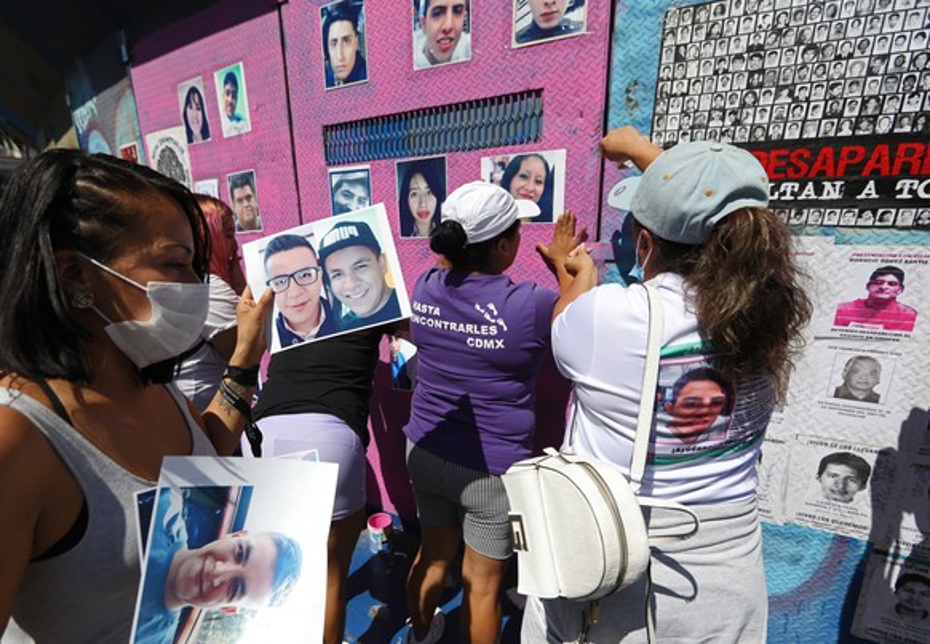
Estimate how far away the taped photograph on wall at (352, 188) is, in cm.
253.9
